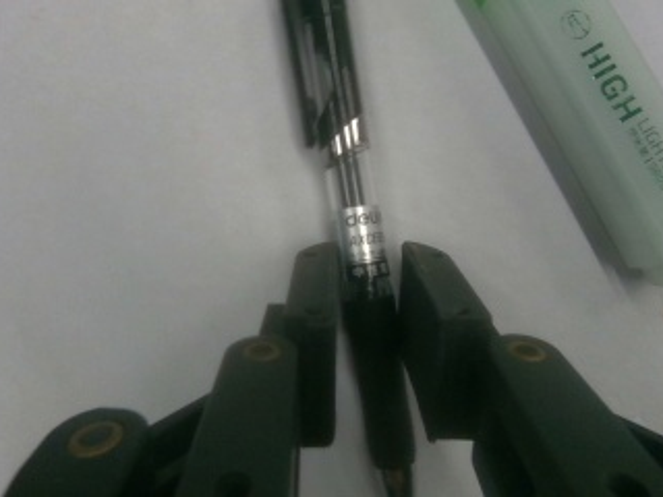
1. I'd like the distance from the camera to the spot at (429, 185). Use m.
0.114
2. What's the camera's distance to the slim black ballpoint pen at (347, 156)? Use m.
0.106
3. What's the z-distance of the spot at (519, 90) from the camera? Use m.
0.116
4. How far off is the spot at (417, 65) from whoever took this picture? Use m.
0.115
